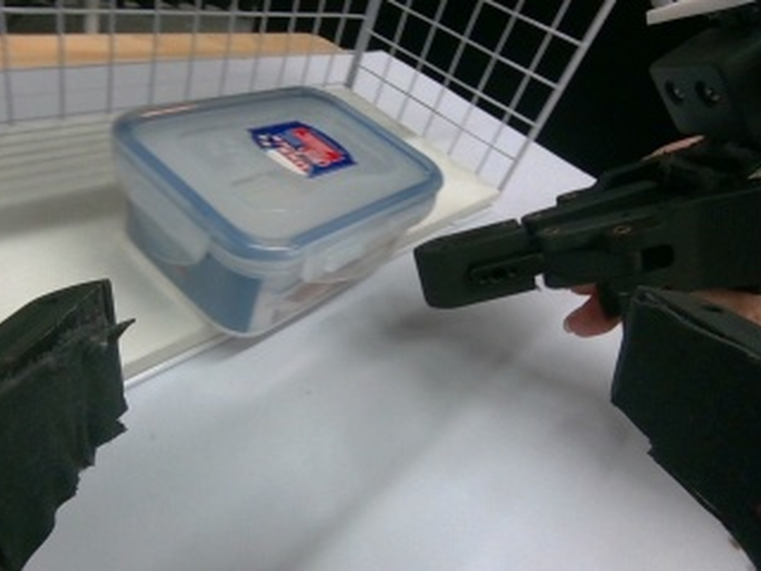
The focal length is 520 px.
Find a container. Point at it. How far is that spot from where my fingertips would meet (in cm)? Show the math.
Where the fingertips would meet: at (362, 320), depth ≈ 11.4 cm
Container: at (274, 198), depth ≈ 18.3 cm
Ahead = object depth − fingertip depth = 18.3 − 11.4 = 6.9 cm
Right of the fingertips ≈ -2.5 cm
Down from the fingertips ≈ -3.8 cm
Total distance = √(ahead² + right² + down²) = √(6.9² + (-2.5)² + (-3.8)²) = 8.3 cm
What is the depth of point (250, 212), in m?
0.173
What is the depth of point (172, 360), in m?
0.195
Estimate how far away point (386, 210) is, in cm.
19.9
